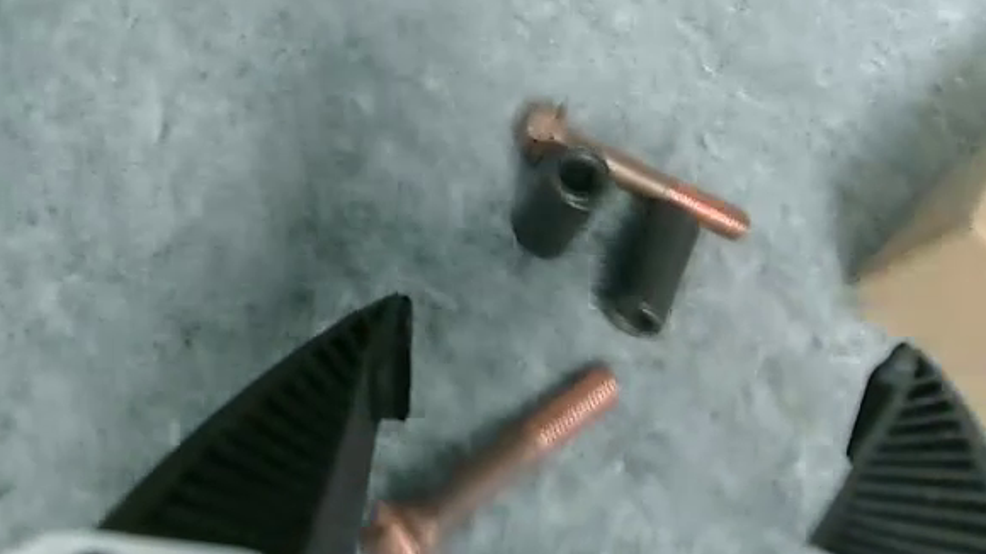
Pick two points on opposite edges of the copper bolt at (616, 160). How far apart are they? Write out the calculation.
Actual size ≈ 7.3 cm
Edge pixels: (517, 120), (745, 212)
Size in pixels = √((745 − 517)² + (212 − 120)²) = 246 px
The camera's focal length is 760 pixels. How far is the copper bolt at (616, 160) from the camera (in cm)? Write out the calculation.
Distance = focal length × actual size / size in pixels = 760 × 7.3 / 246 = 22.6 cm
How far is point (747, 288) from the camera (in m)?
0.22
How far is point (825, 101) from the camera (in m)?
0.26
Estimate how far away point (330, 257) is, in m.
0.20
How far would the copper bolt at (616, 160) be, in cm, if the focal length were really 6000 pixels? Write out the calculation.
Distance = focal length × actual size / size in pixels = 6000 × 7.3 / 246 = 178.0 cm
